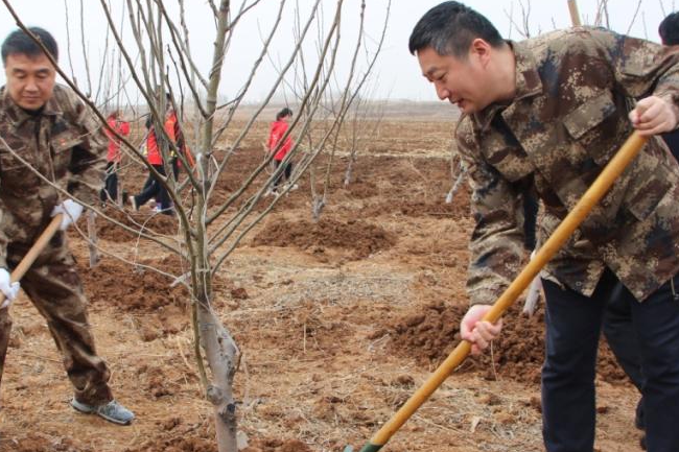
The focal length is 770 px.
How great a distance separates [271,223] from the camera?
30.1 feet

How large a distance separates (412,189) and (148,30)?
37.1 feet

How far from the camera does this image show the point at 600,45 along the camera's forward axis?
7.33ft

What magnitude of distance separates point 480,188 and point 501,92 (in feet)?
1.24

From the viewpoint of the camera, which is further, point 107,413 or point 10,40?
point 107,413

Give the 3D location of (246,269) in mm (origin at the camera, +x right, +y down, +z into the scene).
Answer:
(-838, 393, 6834)

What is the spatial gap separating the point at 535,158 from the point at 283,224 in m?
6.34

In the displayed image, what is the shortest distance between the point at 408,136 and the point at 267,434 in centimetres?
2632

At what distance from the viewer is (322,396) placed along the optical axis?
382 cm

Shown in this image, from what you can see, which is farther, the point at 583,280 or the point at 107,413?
the point at 107,413

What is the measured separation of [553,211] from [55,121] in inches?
81.1

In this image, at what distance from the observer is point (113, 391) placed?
12.9 ft

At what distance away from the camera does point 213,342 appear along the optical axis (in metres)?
2.38

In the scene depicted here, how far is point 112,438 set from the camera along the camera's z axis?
3.30 meters

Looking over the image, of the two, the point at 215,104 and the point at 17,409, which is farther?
the point at 17,409

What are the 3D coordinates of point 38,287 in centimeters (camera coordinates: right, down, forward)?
(-129, 26, 324)

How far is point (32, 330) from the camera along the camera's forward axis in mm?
4943

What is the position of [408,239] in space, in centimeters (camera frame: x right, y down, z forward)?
(74, 15, 833)

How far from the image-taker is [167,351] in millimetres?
4608

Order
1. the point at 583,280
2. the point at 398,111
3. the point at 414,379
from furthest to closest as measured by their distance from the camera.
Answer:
the point at 398,111
the point at 414,379
the point at 583,280

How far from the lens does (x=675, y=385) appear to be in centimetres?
233

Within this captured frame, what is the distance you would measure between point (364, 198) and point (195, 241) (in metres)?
9.65

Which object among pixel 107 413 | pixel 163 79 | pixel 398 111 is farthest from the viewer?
pixel 398 111
